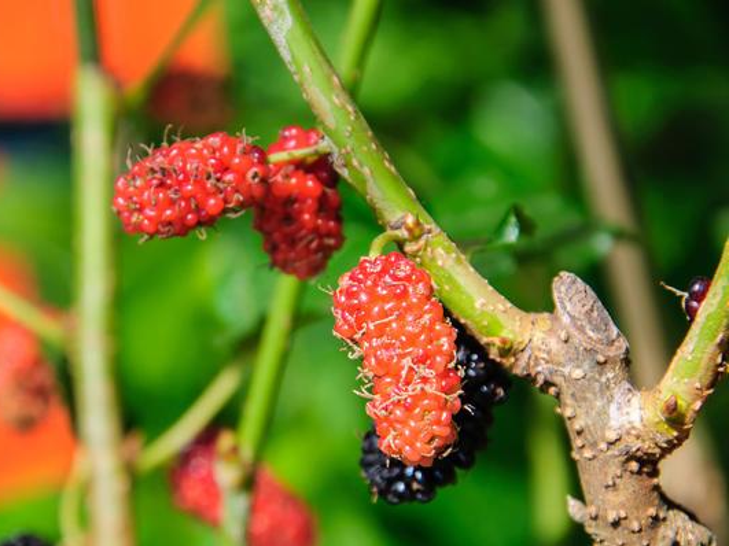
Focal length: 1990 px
Query: what depth is the thin twig at pixel (96, 325) at
Answer in cm.
Result: 29.4
Query: Let me know the depth of the unripe red mulberry at pixel (401, 354). Answer in cm.
Result: 22.1
Query: How far is the ripening mulberry cluster at pixel (234, 190) away from the unripe red mulberry at pixel (401, 354)? Answer in cm.
Result: 2.8
Query: From where this photo was taken, how far away is pixel (418, 486)? Answer in cm.
Result: 24.0
Query: Find the distance between the dark purple berry at pixel (468, 432) and the camera. Answer in cm.
Result: 23.7
